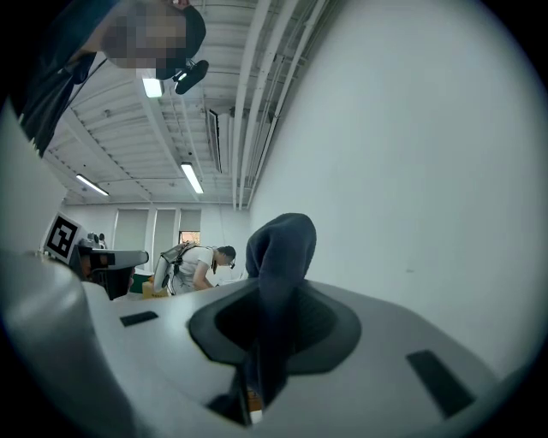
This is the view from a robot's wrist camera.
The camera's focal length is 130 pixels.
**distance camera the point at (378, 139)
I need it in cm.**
32.7 cm.

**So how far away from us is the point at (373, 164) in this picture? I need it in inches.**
14.1 in.

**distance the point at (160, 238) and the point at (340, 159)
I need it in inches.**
187.2 in.

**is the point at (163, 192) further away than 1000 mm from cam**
Yep.

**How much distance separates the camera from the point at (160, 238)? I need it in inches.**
122.5 in.

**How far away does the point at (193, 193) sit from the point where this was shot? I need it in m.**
2.935 m.

